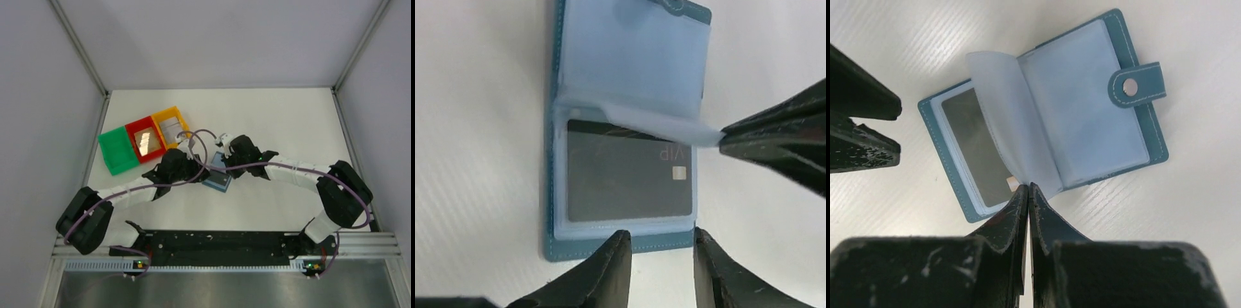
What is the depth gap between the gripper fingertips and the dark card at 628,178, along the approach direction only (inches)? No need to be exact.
2 in.
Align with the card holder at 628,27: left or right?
Left.
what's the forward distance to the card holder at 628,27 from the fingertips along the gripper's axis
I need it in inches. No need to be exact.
5 in.
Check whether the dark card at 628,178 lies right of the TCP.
No.
